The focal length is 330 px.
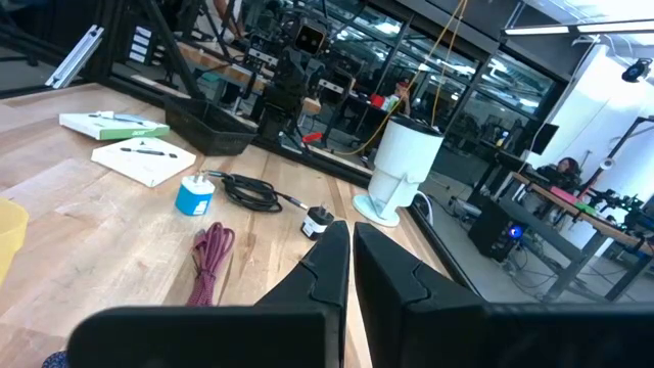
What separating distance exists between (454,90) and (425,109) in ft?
1.561

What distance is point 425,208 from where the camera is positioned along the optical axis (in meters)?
0.760

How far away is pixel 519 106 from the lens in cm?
472.0

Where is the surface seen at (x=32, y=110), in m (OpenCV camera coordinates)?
(-0.415, -0.100, 0.465)

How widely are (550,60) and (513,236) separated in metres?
2.830

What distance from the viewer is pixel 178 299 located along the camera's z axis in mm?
290

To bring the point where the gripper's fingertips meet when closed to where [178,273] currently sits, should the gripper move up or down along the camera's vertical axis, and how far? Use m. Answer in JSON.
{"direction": "down", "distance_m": 0.069}

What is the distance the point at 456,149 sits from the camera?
4.962m

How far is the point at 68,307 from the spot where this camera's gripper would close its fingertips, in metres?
0.251

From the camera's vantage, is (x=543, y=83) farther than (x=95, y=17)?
Yes

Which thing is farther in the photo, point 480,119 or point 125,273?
point 480,119

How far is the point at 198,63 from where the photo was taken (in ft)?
5.240

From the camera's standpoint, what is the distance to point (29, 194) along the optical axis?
0.322 metres

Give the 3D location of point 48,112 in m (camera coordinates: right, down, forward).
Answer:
(-0.402, -0.100, 0.477)

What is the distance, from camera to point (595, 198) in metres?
3.409

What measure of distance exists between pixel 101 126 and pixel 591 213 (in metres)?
3.705

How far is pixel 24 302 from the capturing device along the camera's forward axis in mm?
232

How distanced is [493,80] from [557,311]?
545.3 centimetres

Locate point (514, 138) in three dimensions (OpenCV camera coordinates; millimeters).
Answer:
(2426, -558, 4254)

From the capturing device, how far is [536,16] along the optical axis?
4.317m

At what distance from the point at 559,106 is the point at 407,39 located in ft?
7.537

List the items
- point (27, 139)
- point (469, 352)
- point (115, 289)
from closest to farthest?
point (469, 352) → point (115, 289) → point (27, 139)

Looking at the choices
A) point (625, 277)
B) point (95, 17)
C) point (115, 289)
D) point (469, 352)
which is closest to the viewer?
point (469, 352)

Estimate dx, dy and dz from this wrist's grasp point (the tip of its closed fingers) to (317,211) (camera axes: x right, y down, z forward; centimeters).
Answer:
(-2.3, 2.3, 37.2)

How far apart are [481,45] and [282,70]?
4869 mm

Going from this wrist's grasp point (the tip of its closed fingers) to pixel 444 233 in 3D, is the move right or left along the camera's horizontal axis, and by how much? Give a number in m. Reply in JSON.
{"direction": "right", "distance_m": 1.202}

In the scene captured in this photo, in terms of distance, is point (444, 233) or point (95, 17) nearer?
point (95, 17)
